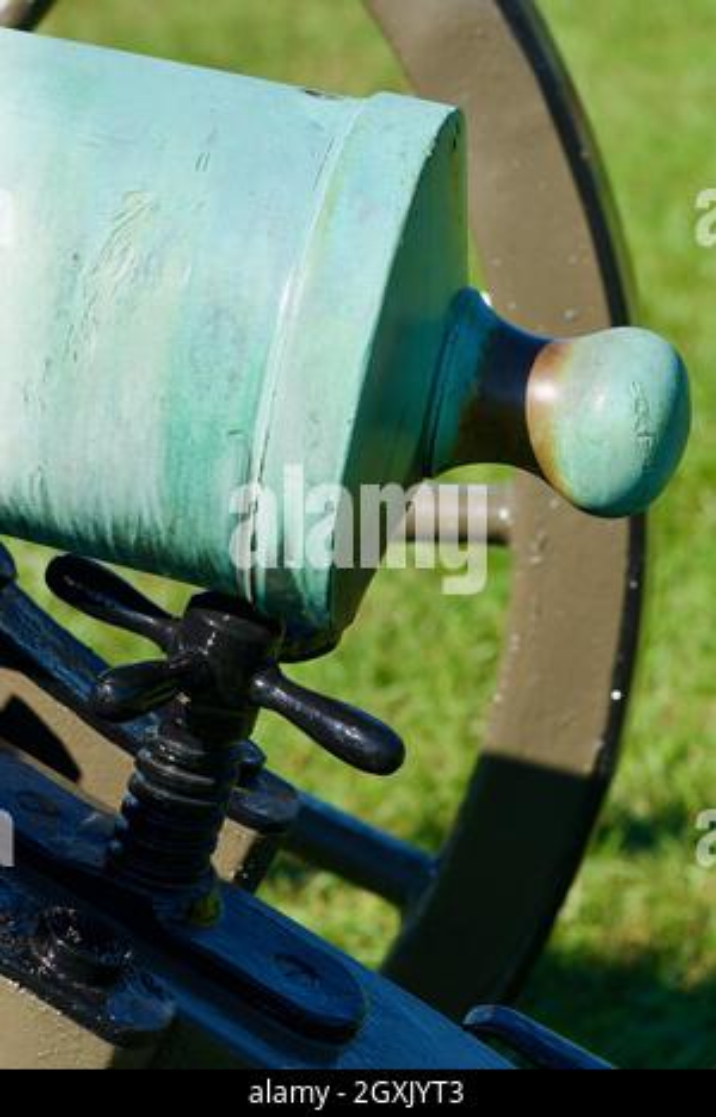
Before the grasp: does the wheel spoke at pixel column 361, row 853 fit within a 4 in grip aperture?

Yes

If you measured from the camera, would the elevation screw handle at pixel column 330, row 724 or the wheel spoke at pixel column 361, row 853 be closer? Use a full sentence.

Weighing the elevation screw handle at pixel column 330, row 724 against the wheel spoke at pixel column 361, row 853 for camera distance, the nearer is the elevation screw handle.

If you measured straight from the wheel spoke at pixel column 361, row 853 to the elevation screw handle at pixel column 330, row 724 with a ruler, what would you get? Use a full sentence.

The wheel spoke at pixel column 361, row 853 and the elevation screw handle at pixel column 330, row 724 sit about 89.0 cm from each other.

